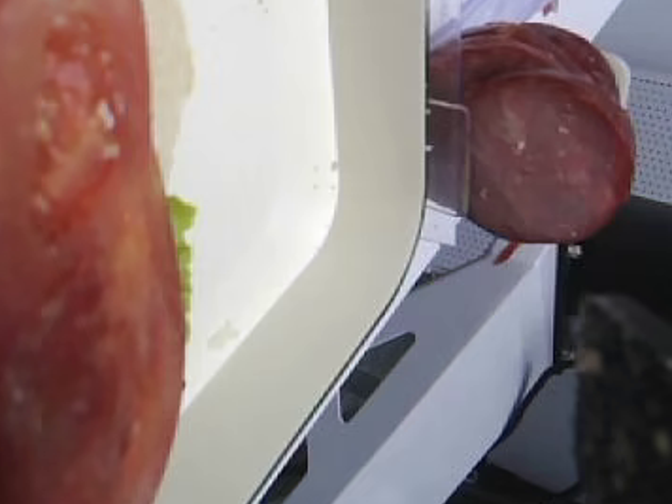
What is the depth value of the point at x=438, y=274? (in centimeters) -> Roughly 45 centimeters.
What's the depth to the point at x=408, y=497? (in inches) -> 20 inches or so.
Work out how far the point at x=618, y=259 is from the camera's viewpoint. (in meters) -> Somewhere near 0.45 meters.
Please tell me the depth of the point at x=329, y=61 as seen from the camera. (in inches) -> The point at x=329, y=61 sits about 10 inches away.
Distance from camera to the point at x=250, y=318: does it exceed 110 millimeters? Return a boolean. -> True
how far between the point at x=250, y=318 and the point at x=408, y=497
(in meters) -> Roughly 0.30 meters.
